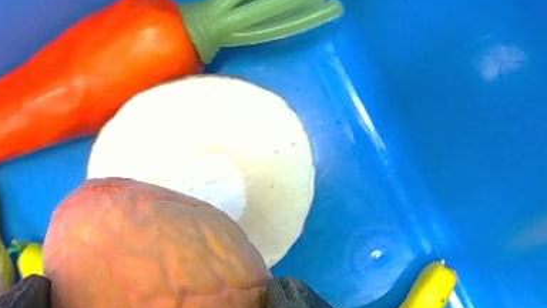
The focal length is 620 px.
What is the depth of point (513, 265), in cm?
19.7
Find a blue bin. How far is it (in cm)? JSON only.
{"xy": [510, 96], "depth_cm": 15.4}
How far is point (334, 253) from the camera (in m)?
0.238
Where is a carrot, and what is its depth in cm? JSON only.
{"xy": [146, 40], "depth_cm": 20.7}
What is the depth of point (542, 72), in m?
0.137
